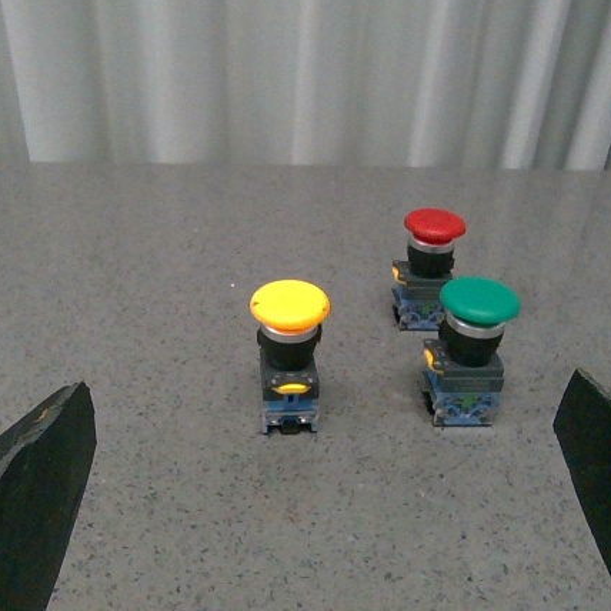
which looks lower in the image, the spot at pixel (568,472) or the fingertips In the image, the spot at pixel (568,472) appears lower than the fingertips.
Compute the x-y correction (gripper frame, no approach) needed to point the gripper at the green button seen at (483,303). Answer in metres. Go 0.098 m right and 0.080 m down.
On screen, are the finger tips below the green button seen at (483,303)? Yes.
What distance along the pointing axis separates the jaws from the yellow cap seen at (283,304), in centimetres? 15.7 cm along the approach axis.
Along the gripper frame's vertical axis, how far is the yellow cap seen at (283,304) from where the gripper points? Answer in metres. It's 0.081 m down in the gripper's frame.
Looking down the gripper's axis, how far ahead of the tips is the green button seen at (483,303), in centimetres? Close to 15.6 cm.
